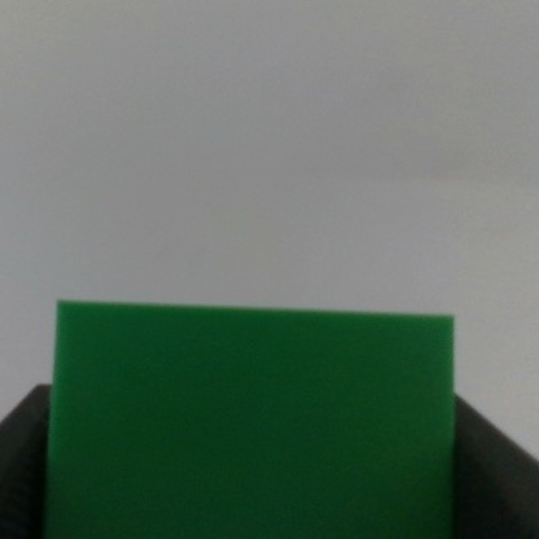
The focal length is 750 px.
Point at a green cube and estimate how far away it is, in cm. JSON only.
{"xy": [252, 422], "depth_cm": 10.3}
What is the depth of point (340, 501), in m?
0.102
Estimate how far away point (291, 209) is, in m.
0.280
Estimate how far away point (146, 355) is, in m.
0.105
